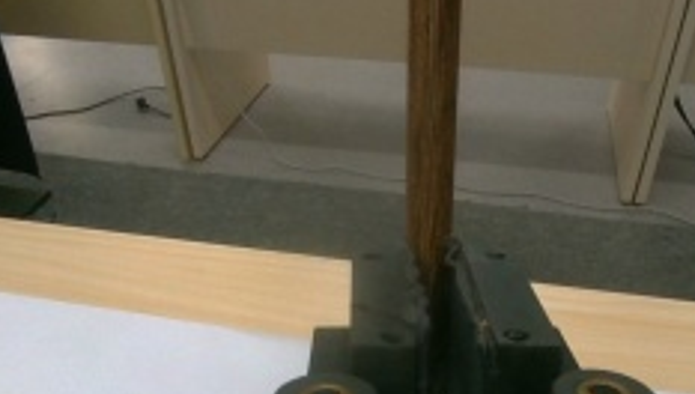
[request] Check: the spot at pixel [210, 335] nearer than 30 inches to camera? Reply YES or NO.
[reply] YES
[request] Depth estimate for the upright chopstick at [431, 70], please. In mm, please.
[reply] 86 millimetres
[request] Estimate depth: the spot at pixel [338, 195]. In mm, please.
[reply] 1722 millimetres
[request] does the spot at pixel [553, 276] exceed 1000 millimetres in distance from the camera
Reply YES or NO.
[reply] YES
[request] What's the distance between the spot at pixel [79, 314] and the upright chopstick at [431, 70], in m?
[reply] 0.360 metres
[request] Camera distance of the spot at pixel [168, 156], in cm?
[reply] 192.0 centimetres
